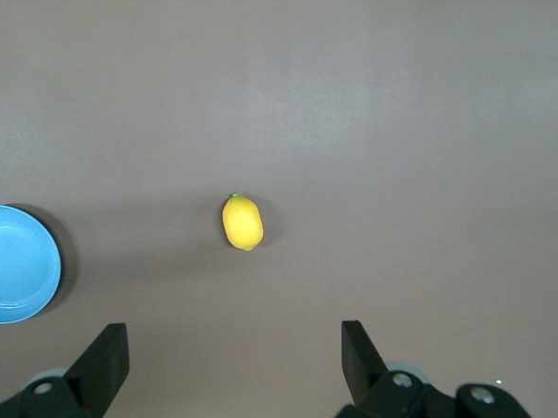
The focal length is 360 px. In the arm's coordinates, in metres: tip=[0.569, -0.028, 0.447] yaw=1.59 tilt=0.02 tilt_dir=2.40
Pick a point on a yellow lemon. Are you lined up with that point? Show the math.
Yellow lemon: pixel (241, 220)
Where the gripper would land: (246, 207)
Gap right in the picture ≈ -0.006 m
Gap up in the picture ≈ -0.019 m
Picture right, in the arm's axes = (cos(yaw), sin(yaw)) = (cos(1.59), sin(1.59)) = (-0.019, 1.000)
Picture up, in the arm's axes = (-sin(yaw), cos(yaw)) = (-1.000, -0.019)
Move = gap right * picture right + gap up * picture up = -0.006 * (-0.019, 1.000) + (-0.019) * (-1.000, -0.019) = (0.019, -0.006) m
Goal = tip + move = (0.569, -0.028) + (0.019, -0.006) = (0.588, -0.034) m
Length of the move = sqrt(0.019^2 + (-0.006)^2) = 0.01992 m
Lined up (within 0.02 m)? 0.01992 < 0.02, so yes
